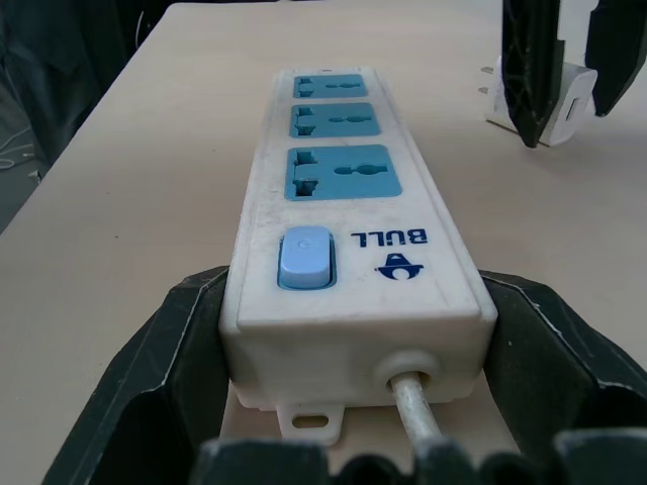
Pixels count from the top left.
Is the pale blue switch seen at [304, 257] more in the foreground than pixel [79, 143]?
Yes
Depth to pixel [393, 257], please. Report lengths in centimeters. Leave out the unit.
8.7
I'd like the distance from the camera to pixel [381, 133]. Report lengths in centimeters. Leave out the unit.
13.9
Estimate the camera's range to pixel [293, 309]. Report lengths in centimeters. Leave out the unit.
7.7
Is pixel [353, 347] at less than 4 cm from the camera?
No
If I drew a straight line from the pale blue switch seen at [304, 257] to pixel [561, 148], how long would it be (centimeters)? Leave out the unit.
18.3
